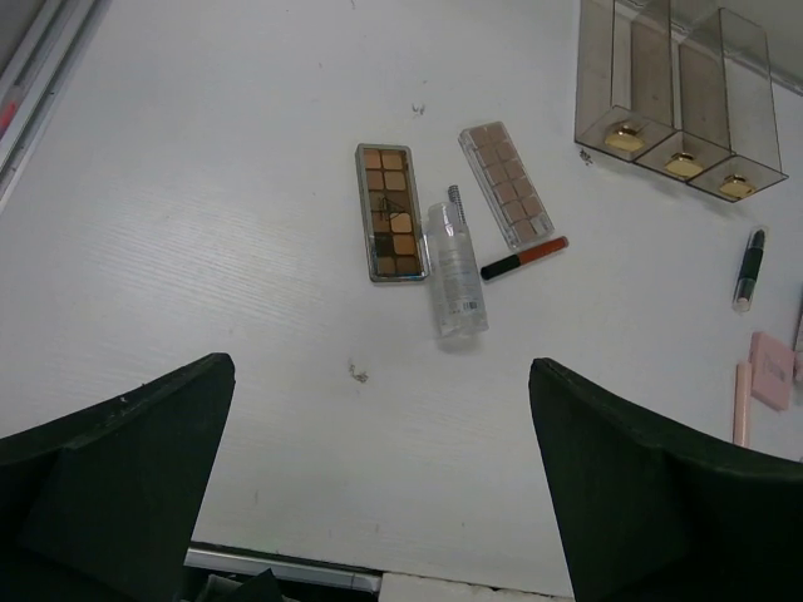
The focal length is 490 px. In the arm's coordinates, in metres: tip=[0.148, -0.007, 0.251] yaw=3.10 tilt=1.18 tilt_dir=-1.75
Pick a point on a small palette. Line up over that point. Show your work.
Small palette: pixel (489, 149)
Spot straight below the gripper: (287, 414)
Gap right in the image ≈ 0.178 m
Gap up in the image ≈ 0.262 m
Image right, in the arm's axes = (cos(yaw), sin(yaw)) = (cos(3.10), sin(3.10)) = (-0.999, 0.042)
Image up, in the arm's axes = (-sin(yaw), cos(yaw)) = (-0.042, -0.999)
Move = gap right · image right + gap up · image up = 0.178 · (-0.999, 0.042) + 0.262 · (-0.042, -0.999) = (-0.189, -0.254) m
Goal = tip + move = (0.148, -0.007) + (-0.189, -0.254) = (-0.041, -0.261) m
Length of the move = √((-0.189)² + (-0.254)²) = 0.317 m
Already lined up (within 0.02 m)? 0.317 ≥ 0.02, so no
